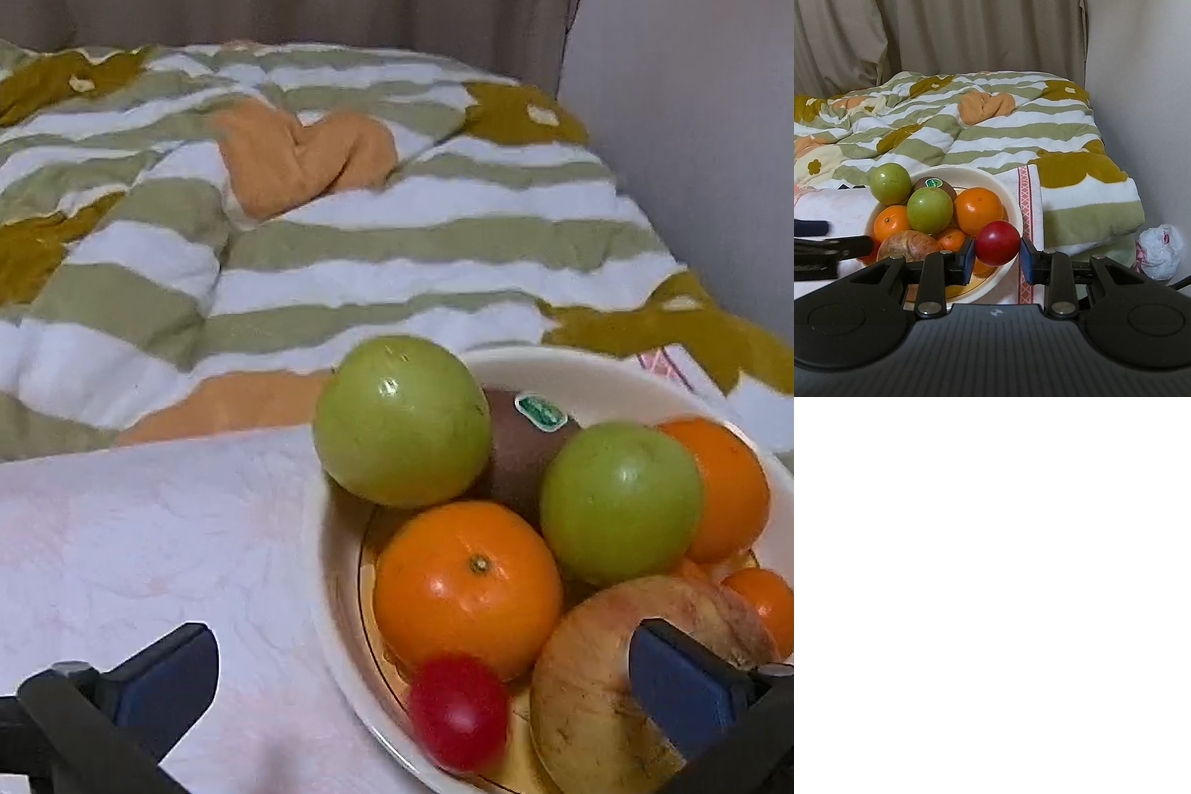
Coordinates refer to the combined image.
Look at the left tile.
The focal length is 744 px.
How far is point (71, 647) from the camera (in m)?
0.221
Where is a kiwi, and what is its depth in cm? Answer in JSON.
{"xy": [521, 440], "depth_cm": 25.3}
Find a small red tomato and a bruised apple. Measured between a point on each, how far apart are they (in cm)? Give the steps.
Small red tomato: at (458, 712), depth ≈ 18.5 cm
Bruised apple: at (595, 716), depth ≈ 17.5 cm
Offset across the image ≈ 3.4 cm
Depth offset = 18.5 - 17.5 = 1.0 cm
Straight-line distance = √(offset across the image² + depth offset²) = √(3.4² + 1.0²) = 3.5 cm
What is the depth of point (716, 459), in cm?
25.6
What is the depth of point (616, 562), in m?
0.216
